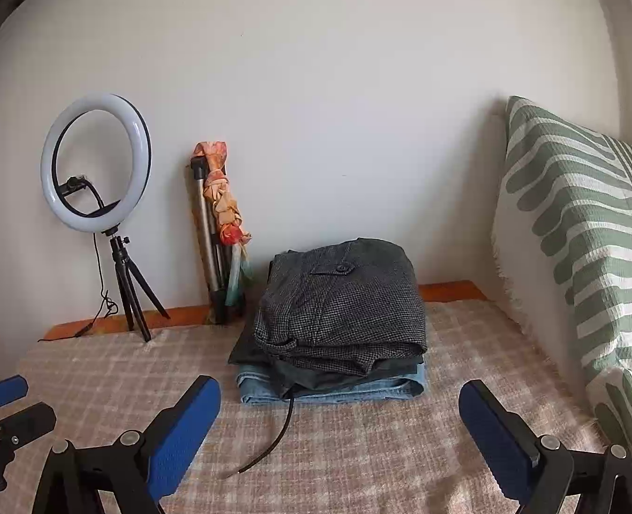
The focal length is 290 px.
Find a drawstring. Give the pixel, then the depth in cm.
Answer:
[282, 433], 28.1 cm

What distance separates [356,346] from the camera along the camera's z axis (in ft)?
1.04

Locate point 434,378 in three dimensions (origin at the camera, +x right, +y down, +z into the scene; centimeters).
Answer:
(15.8, 16.0, 34.4)

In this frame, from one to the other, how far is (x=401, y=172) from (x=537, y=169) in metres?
0.24

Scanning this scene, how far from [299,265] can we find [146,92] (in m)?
0.39

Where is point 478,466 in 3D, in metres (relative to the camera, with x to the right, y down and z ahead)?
(0.171, 0.218, 0.216)

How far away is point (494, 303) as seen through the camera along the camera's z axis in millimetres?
492

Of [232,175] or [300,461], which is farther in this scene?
[232,175]

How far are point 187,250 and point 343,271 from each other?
11.77 inches

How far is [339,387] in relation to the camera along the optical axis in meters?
0.31

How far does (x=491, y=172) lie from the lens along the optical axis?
1.587 feet

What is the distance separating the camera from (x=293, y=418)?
0.31 meters

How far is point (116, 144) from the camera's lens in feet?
1.25

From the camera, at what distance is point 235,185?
48.9 cm

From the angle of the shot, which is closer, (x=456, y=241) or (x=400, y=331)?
(x=400, y=331)

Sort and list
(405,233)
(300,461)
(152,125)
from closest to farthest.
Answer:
1. (300,461)
2. (152,125)
3. (405,233)

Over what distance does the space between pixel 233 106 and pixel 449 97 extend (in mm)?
366

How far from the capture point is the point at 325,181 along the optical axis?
498 mm
